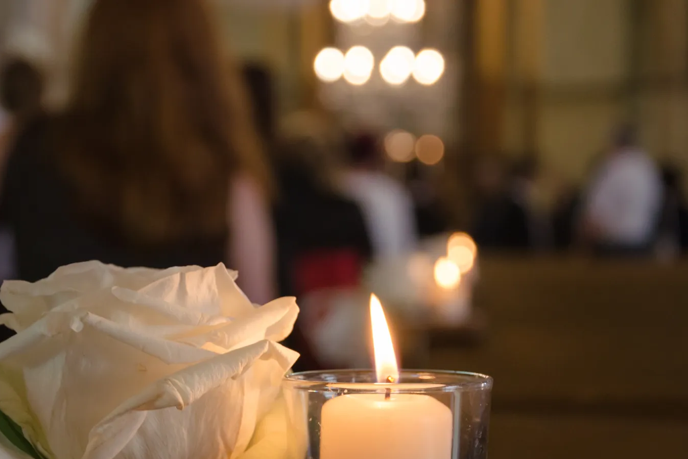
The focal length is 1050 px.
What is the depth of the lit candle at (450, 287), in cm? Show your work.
Opposite edges: (446, 256), (447, 326)
Actual span ≈ 19.7 cm
Apparent span = sqrt((447 - 446)^2 + (326 - 256)^2) = 70 px
Depth = focal length * actual span / apparent span = 1050 * 19.7 / 70 = 295.5 cm
